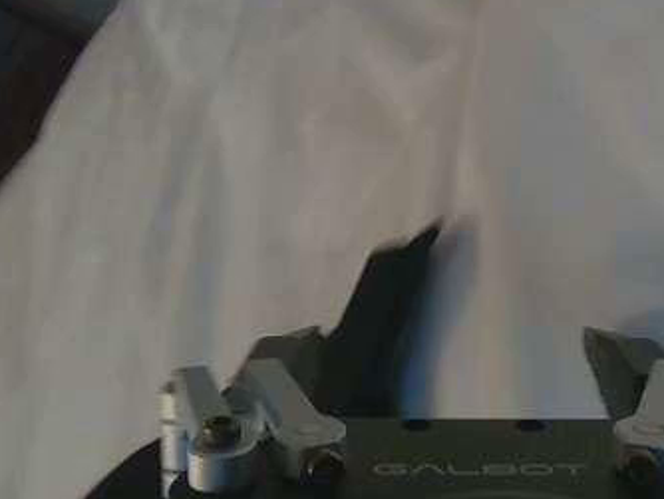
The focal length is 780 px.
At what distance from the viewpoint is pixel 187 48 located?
704mm

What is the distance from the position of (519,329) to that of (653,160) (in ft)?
0.22

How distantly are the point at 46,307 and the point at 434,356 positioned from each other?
581 millimetres

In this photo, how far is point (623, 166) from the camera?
238 millimetres

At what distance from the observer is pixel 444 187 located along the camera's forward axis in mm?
308

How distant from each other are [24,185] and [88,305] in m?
0.63

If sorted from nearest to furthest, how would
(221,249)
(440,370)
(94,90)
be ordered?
(440,370), (221,249), (94,90)

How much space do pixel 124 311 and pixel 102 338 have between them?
0.03m

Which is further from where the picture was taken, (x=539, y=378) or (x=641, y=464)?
(x=539, y=378)

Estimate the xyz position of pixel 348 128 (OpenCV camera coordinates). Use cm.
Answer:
(0.9, -6.5, 41.7)

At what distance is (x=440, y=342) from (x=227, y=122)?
0.33 m

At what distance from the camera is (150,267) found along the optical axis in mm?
562

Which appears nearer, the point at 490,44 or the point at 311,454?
the point at 311,454

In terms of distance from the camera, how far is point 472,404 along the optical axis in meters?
0.26

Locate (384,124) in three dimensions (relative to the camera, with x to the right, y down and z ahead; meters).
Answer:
(0.027, -0.063, 0.387)

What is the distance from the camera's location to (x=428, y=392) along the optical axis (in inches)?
10.86

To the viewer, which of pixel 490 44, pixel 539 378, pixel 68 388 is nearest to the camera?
pixel 539 378

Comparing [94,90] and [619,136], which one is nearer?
[619,136]

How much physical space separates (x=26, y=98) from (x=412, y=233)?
271.5 centimetres

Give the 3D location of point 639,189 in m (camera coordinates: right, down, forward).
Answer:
(0.094, -0.018, 0.230)

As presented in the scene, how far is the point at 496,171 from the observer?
0.28 m

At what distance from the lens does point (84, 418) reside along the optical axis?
0.55m

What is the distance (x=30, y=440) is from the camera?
638 millimetres
